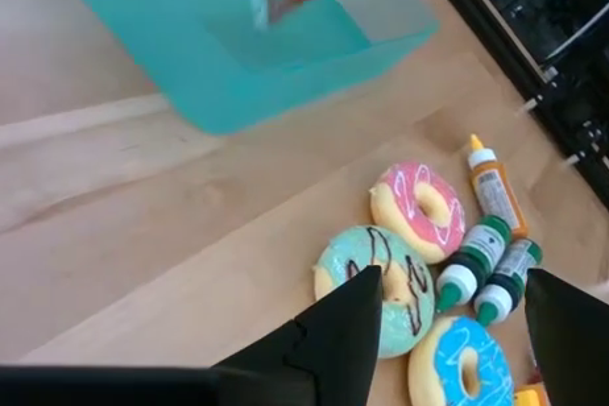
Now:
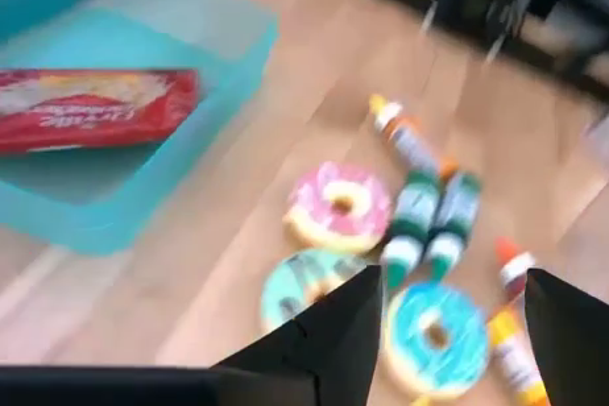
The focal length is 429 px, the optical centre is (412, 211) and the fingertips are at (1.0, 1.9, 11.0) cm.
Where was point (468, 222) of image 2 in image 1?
[523, 286]
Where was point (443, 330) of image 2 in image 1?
[474, 377]
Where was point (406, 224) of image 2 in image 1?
[472, 258]
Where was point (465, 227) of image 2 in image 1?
[521, 289]
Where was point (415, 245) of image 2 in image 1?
[473, 282]
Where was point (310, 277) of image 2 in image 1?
[382, 254]
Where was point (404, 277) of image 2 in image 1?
[456, 304]
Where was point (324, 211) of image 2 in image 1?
[410, 204]
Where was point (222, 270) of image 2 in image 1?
[296, 204]
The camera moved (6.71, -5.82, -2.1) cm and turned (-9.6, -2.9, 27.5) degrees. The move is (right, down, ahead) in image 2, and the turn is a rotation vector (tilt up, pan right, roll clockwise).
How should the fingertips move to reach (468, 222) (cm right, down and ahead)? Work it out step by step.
Match in image 1: (523, 286)
Lens distortion: small
With the camera's turn undone = (523, 286) rotated by (9.6, 2.9, -27.5) degrees = (551, 151)
Shift in x = 551 - 468 = 83 px
Pixels from centre = 551 - 412 = 139 px
Depth = (focal length * move right - pixels from centre * move ahead) / shift = (429 * 6.71 - 139 * (-2.1)) / 83 = (2878.59 - (-291.9)) / 83 = 3170.49 / 83 = 38.2 cm
Right of the camera = (x - centre x) * depth / focal length = (468 - 412) * 38.2 / 429 = 5.0 cm
Down from the camera = (y - centre y) * depth / focal length = (222 - 211) * 38.2 / 429 = 1.0 cm
Offset = (right, down, depth) - fingertips = (5.0, 1.0, 38.2) - (1.0, 1.9, 11.0) = (4.0, -0.9, 27.2) cm
Between the fingers? no
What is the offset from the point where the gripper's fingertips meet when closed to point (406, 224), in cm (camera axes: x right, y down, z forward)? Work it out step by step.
Match in image 1: (472, 258)
Lens distortion: small
With the camera's turn undone = (472, 258) rotated by (9.6, 2.9, -27.5) degrees = (492, 150)
Shift in x = 492 - 406 = 86 px
Pixels from centre = 492 - 412 = 80 px
Depth = (focal length * move right - pixels from centre * move ahead) / shift = (429 * 6.71 - 80 * (-2.1)) / 86 = (2878.59 - (-168)) / 86 = 3046.59 / 86 = 35.4 cm
Right of the camera = (x - centre x) * depth / focal length = (406 - 412) * 35.4 / 429 = -0.5 cm
Down from the camera = (y - centre y) * depth / focal length = (224 - 211) * 35.4 / 429 = 1.1 cm
Offset = (right, down, depth) - fingertips = (-0.5, 1.1, 35.4) - (1.0, 1.9, 11.0) = (-1.5, -0.8, 24.4) cm
Between the fingers? no
